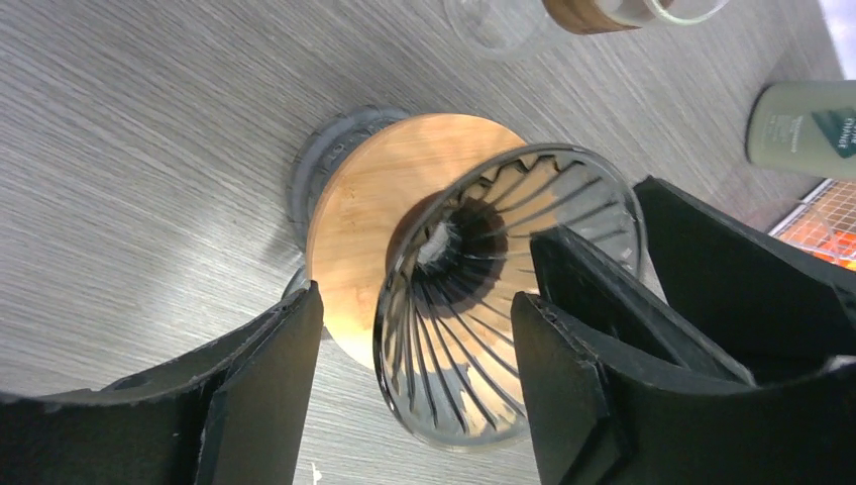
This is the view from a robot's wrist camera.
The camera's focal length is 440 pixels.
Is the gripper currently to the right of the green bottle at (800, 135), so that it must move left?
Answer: no
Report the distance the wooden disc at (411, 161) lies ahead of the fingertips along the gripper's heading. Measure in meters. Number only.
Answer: 0.054
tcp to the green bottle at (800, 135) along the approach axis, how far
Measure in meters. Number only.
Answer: 0.251
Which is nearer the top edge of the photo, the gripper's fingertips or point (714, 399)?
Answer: the gripper's fingertips
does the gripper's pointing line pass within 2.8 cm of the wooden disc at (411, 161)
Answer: yes
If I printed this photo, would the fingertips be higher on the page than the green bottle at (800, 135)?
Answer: no
